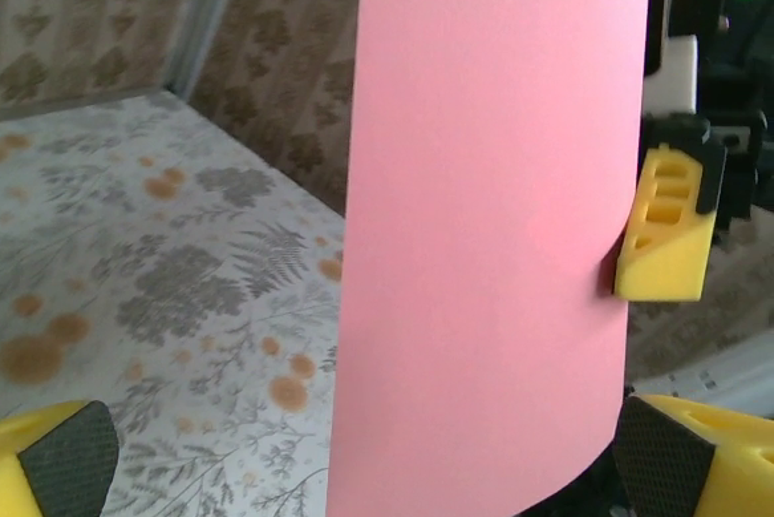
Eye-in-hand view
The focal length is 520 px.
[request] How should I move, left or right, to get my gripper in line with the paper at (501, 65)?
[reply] Right
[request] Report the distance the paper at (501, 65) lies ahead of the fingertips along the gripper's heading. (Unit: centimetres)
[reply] 7.2 cm
